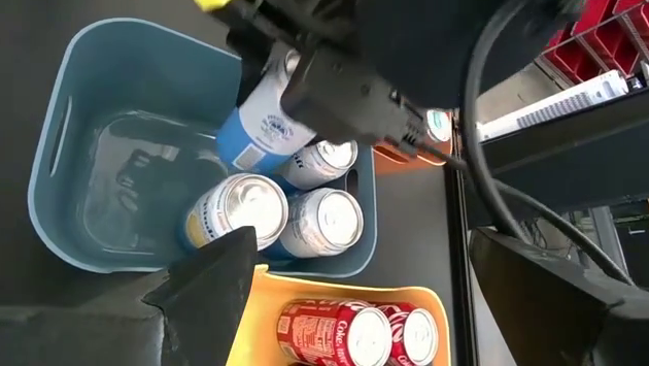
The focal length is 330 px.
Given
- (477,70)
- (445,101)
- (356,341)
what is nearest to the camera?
(477,70)

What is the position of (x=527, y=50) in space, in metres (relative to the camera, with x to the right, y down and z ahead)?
(0.076, -0.049, 0.121)

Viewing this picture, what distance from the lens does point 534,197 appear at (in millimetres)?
1527

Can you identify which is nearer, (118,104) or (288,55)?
(288,55)

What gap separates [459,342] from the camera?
56.3 cm

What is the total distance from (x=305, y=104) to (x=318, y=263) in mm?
210

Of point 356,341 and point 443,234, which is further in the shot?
point 443,234

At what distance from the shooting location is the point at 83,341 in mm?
43

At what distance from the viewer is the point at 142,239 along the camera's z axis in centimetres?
31.9

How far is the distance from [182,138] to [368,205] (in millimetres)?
213

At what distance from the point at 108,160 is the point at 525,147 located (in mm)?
1584

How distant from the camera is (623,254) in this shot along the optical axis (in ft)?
8.102

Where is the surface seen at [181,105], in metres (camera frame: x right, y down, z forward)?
(-0.145, -0.079, 0.343)

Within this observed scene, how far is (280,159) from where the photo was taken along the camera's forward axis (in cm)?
28.4

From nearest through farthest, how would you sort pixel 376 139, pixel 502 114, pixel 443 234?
pixel 376 139, pixel 443 234, pixel 502 114

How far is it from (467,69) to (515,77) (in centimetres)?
406.8

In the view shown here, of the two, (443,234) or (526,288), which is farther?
(443,234)

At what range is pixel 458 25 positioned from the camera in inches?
4.49

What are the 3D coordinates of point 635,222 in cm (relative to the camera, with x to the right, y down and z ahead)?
(240.7, 30.4, 249.5)

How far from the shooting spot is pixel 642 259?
93.47 inches

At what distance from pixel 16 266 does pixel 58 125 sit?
13.7 cm

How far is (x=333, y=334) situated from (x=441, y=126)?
29.7 centimetres

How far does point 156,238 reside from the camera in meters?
0.325
